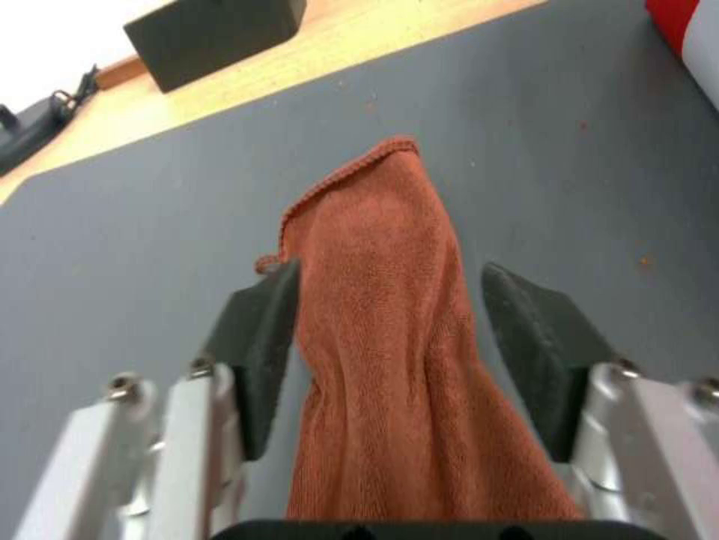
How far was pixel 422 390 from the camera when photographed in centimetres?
15.1

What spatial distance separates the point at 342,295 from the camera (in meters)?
0.182

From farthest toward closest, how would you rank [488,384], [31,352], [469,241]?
[31,352], [469,241], [488,384]

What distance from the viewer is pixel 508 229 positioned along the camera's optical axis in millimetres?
218

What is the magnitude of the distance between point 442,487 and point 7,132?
858 millimetres

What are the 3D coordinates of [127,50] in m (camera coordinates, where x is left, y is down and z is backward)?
(0.456, -0.327, -0.707)

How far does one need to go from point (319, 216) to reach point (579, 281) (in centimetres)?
14.3

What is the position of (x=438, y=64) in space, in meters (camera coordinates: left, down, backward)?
(-0.076, -0.150, -0.349)

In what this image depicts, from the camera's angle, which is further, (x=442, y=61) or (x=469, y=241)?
(x=442, y=61)

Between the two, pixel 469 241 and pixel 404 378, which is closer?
pixel 404 378

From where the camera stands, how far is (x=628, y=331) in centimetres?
16.5

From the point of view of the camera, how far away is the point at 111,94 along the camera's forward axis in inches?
26.29

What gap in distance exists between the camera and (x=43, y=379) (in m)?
0.281

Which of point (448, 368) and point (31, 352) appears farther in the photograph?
point (31, 352)

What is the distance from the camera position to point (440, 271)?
183 millimetres

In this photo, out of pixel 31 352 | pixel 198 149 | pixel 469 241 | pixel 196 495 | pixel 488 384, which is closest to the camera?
pixel 196 495

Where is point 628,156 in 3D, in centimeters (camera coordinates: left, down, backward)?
(-16.2, -5.3, -21.8)

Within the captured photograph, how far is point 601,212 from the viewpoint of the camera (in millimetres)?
203

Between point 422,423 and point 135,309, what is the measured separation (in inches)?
9.96

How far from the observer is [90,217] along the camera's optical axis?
0.410 m

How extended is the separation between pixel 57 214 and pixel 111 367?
28.5 centimetres

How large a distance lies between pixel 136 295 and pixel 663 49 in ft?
1.400

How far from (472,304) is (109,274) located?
12.67 inches
